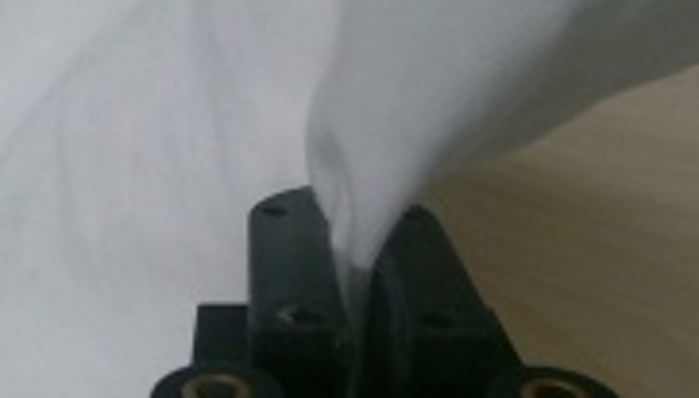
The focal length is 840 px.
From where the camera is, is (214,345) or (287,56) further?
(287,56)

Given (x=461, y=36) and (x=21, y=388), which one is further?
(x=21, y=388)

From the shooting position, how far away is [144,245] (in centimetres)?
12.1

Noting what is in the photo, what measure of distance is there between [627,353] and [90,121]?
17.8 centimetres

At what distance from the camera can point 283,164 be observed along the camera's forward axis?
0.112 metres

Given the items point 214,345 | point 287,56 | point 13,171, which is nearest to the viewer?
point 214,345

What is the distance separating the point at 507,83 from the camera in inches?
3.62

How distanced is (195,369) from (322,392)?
0.040ft

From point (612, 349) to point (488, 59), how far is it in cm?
18.2

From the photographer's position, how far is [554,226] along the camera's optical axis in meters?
0.263

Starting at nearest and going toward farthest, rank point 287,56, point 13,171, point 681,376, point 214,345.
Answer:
point 214,345
point 287,56
point 13,171
point 681,376

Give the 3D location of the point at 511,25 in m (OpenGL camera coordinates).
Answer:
(0.016, 0.018, -0.089)

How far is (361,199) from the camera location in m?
0.094

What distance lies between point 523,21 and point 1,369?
97 mm

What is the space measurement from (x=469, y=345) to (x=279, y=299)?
18mm

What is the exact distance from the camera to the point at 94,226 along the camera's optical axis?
0.126m

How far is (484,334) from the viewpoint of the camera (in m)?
0.075

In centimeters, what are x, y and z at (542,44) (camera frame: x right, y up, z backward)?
(2.0, 1.6, -9.0)

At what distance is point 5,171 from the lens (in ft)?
0.453

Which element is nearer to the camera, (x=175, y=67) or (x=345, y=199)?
(x=345, y=199)

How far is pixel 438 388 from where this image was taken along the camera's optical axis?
74 millimetres

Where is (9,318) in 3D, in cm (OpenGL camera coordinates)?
(-5.6, -2.0, -13.2)
